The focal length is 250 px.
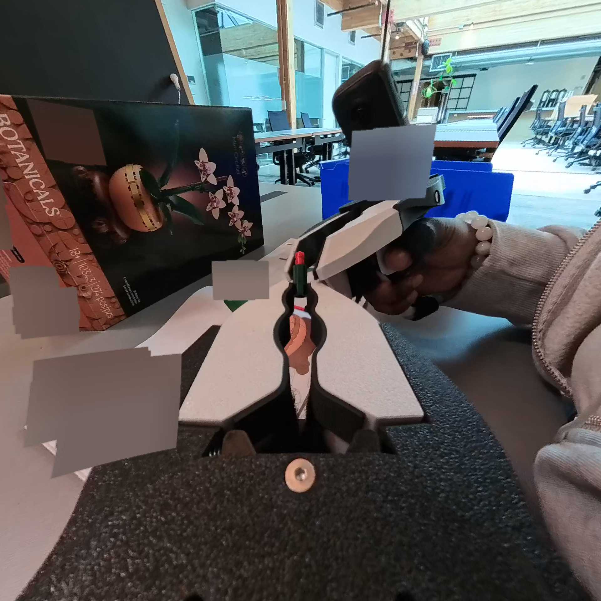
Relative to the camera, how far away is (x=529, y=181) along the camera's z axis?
12.198ft

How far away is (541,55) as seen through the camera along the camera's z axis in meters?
4.827

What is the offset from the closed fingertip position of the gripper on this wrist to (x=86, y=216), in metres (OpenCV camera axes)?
(-0.187, -0.064, 0.076)

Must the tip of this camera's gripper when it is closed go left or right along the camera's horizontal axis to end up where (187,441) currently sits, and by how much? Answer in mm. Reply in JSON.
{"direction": "left", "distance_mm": 27}

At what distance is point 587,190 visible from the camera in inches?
125.37

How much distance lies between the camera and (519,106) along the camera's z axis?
4.861ft

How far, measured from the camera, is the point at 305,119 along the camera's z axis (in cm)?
442.0

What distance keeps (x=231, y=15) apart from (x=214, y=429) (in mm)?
6290

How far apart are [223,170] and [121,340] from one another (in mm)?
230

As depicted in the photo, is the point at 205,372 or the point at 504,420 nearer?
the point at 205,372

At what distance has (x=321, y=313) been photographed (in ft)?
0.331

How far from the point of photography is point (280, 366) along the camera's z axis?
78mm

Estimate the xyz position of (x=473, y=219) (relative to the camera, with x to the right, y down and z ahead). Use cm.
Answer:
(13.8, -6.5, 20.1)

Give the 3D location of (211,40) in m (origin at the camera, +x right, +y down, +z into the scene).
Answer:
(-1.518, -4.436, 4.298)

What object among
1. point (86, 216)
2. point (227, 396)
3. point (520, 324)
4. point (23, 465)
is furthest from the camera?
point (520, 324)

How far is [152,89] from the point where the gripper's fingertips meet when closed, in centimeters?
39.3

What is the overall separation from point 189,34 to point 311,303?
6.356 metres

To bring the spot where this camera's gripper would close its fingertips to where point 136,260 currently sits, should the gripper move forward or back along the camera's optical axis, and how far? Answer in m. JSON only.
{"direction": "forward", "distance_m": 0.122}

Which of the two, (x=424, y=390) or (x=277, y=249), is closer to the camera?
(x=424, y=390)

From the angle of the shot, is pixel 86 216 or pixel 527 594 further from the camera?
pixel 86 216

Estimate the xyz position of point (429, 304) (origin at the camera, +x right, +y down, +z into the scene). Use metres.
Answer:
(0.113, 0.003, 0.222)

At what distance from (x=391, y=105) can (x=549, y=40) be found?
791.1 cm

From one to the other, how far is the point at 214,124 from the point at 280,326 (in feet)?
0.994

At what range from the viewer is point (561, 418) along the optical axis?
174 millimetres

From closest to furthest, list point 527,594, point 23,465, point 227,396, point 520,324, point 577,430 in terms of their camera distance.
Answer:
point 527,594 < point 227,396 < point 577,430 < point 23,465 < point 520,324

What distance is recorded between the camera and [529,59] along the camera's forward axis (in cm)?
493.1

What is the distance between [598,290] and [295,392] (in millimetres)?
206
